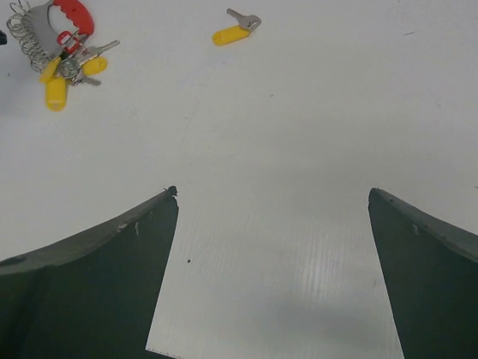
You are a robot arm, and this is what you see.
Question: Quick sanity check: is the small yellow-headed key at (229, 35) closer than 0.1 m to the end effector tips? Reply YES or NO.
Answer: NO

